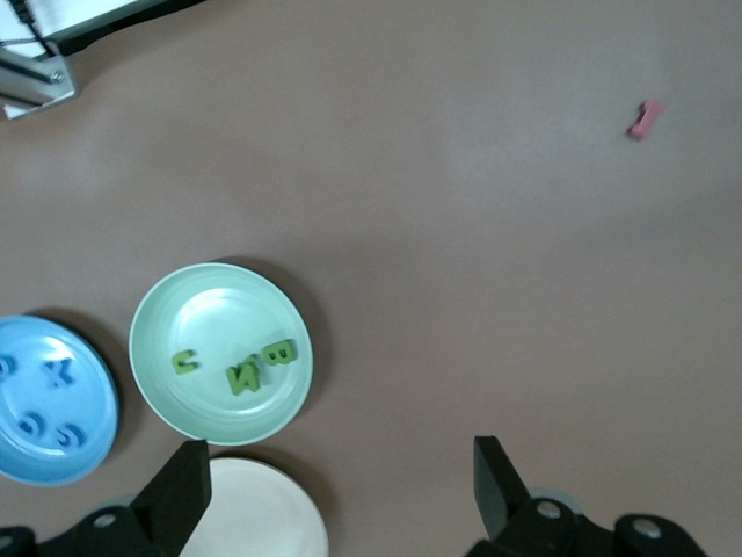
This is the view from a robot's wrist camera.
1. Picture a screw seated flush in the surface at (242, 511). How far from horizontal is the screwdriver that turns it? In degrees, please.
Approximately 86 deg.
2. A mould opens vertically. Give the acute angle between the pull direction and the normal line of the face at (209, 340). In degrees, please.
Approximately 1 deg.
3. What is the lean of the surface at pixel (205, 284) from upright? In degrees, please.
Approximately 67 deg.
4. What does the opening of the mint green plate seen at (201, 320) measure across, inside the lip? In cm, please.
Approximately 18.6 cm.
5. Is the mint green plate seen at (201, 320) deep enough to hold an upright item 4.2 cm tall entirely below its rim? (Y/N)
N.
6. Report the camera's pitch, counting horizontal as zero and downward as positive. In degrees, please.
Approximately 80 deg.
